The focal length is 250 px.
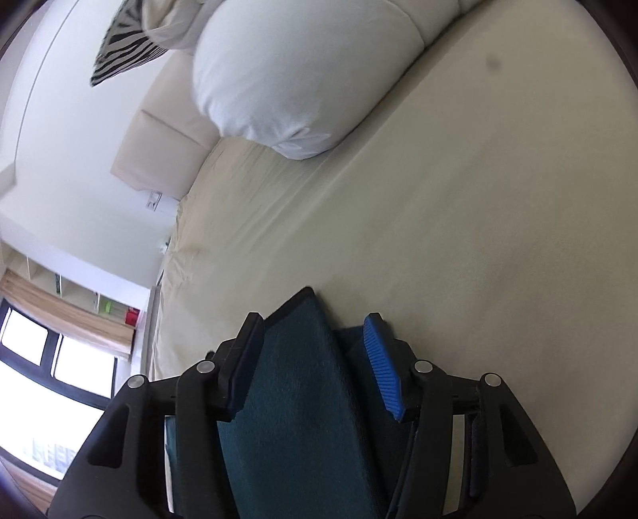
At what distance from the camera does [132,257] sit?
163.6 cm

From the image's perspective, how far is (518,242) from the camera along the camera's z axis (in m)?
0.110

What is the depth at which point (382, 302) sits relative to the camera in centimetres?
17.1

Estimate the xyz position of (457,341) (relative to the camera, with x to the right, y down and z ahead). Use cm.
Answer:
(8.4, 4.8, 12.1)

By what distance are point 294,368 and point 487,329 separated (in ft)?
0.495

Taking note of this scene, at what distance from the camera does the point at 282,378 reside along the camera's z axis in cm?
20.1

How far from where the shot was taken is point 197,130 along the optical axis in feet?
4.019

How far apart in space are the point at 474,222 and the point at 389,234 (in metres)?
0.069

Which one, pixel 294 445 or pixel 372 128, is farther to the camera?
pixel 372 128

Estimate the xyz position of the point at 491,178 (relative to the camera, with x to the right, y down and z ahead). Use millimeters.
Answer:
(125, -56, 134)

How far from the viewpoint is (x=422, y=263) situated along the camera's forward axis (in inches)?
6.26

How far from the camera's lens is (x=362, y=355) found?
0.162 metres

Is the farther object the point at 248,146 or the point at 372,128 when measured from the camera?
the point at 248,146

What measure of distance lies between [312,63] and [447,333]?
0.248m

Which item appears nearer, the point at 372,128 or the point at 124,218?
the point at 372,128

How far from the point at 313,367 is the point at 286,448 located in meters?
0.080

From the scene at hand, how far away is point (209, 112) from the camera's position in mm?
249
